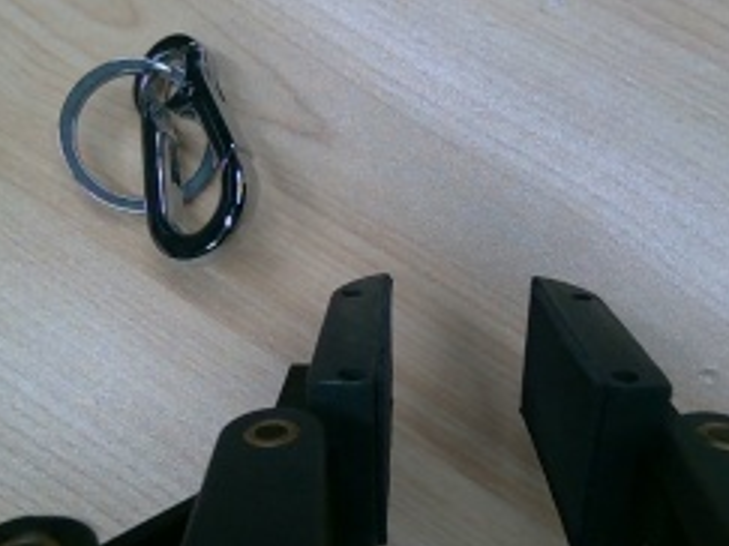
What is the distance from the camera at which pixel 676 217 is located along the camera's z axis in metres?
0.120

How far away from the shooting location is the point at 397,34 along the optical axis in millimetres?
135

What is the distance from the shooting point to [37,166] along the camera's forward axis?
0.457 feet

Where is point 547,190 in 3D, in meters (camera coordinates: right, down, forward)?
(0.035, -0.016, 0.125)

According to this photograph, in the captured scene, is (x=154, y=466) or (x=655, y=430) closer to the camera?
(x=655, y=430)

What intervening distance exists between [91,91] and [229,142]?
3.4 cm

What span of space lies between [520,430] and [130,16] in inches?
4.58

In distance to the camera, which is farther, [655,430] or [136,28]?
[136,28]

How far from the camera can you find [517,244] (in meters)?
0.123

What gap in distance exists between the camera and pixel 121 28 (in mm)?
143

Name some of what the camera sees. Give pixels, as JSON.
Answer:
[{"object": "silver key ring", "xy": [166, 142]}]

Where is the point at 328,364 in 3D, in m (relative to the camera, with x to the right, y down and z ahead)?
(-0.004, 0.011, 0.077)

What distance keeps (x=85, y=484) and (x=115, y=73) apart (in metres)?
0.082

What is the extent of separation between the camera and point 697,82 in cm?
12.5

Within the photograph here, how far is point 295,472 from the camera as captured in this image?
64mm

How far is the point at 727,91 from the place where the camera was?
0.124m

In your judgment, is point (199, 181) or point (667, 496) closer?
point (667, 496)

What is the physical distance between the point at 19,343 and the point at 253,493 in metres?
0.092
